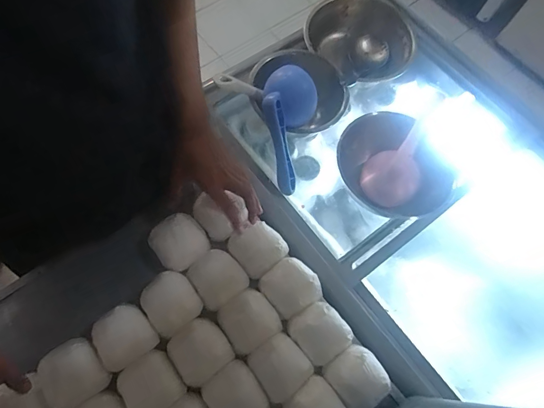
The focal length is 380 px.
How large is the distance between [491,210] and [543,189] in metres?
0.162

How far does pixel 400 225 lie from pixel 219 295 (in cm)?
34.2

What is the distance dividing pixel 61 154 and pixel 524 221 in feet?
3.517

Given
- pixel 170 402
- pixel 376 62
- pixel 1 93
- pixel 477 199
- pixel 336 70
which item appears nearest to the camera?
pixel 170 402

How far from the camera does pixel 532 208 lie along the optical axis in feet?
3.154

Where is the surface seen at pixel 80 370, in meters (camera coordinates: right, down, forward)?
(-0.271, 0.236, 0.515)

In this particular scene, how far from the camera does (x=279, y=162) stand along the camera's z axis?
25.45 inches

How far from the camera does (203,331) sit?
0.560 m

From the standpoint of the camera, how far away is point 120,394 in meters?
0.519

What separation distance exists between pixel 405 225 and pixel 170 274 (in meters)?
0.416

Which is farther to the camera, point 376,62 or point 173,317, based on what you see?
point 376,62

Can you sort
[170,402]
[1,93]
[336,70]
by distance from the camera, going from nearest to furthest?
[170,402], [1,93], [336,70]

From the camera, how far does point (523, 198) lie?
98.3 cm

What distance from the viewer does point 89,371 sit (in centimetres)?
51.8

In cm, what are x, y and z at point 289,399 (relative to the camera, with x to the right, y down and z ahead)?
(2.4, 27.5, 53.3)

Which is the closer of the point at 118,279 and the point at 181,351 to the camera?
the point at 181,351

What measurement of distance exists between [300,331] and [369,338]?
111 mm

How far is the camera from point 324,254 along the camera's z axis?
2.132 ft

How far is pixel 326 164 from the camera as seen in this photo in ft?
2.903

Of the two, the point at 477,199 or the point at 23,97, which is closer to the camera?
the point at 23,97

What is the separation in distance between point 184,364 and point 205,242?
0.185 m

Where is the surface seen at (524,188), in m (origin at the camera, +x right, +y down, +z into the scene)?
(0.625, -0.038, 0.979)

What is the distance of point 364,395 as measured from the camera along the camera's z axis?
52.9 centimetres
